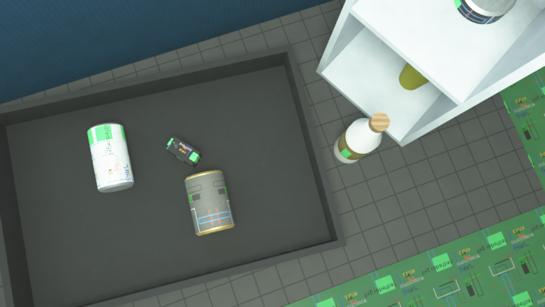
Question: From where the camera is, is the box near 183,151 the more distant one compared to pixel 497,260?
Answer: No.

Question: From where the camera is, is pixel 407,184 the more distant one compared to the bottle near 361,137?
Answer: Yes.

Question: From where the camera is, is pixel 506,100 the more distant one compared to pixel 235,273?
Answer: Yes.

Question: From where the camera is, is the can near 110,157 the more distant one compared to pixel 176,42?
Answer: No.

Question: From where the camera is, is pixel 91,64 the more distant one compared to pixel 495,204?
Answer: Yes.

Question: In three-dimensional space, how far apart are pixel 506,100 and the bottle near 361,137? In m, please. Leave out the unit.
Answer: 1.319

